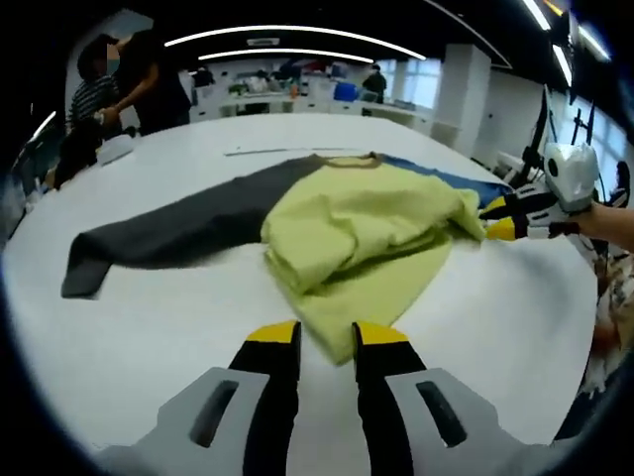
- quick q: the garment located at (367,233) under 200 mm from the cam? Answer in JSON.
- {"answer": true}
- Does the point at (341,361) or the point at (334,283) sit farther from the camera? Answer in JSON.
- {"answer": "point at (334,283)"}
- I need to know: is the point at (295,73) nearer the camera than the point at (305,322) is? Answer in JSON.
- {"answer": false}
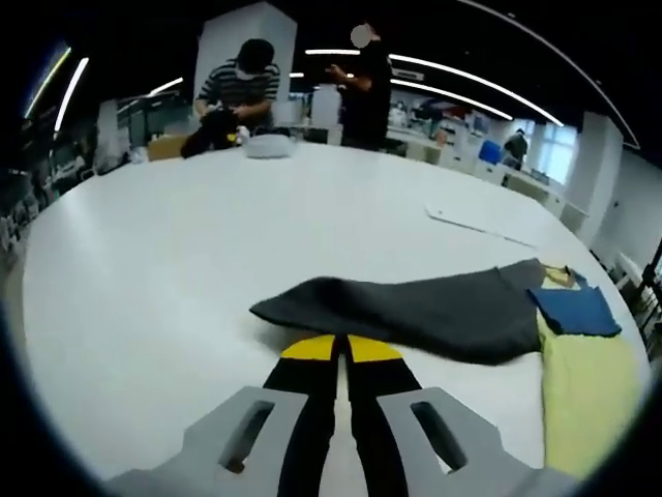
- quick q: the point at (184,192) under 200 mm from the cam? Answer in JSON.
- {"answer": false}
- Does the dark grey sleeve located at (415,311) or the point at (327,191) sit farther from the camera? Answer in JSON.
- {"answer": "point at (327,191)"}
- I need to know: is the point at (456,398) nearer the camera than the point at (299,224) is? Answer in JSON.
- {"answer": true}
